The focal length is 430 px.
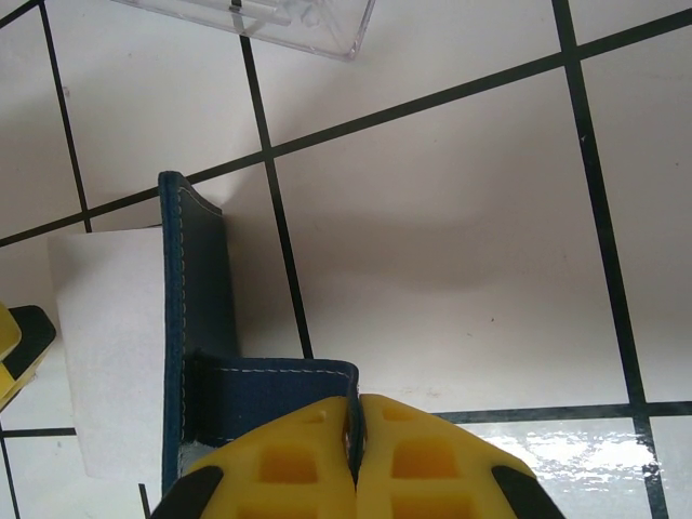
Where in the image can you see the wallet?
(196, 281)

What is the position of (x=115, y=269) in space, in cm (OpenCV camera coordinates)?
(-8.1, 0.2, 15.0)

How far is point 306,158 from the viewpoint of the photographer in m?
0.149

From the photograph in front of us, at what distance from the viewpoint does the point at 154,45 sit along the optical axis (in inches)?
6.69

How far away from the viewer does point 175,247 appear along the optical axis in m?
0.104

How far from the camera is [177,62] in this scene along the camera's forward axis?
166mm

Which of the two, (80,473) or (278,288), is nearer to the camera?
(278,288)

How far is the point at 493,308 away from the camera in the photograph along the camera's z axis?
0.428 feet

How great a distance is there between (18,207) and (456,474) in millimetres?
238

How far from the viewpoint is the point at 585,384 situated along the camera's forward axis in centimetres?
12.3

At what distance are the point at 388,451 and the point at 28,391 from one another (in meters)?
0.232

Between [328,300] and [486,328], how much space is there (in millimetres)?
54

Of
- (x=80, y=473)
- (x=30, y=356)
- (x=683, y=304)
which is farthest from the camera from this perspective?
(x=80, y=473)

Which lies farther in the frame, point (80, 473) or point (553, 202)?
point (80, 473)

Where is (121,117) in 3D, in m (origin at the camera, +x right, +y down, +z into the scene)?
(-0.095, -0.062, 0.180)

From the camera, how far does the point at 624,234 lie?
11.6 cm

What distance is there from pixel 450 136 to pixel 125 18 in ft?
0.473

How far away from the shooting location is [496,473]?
0.060 m
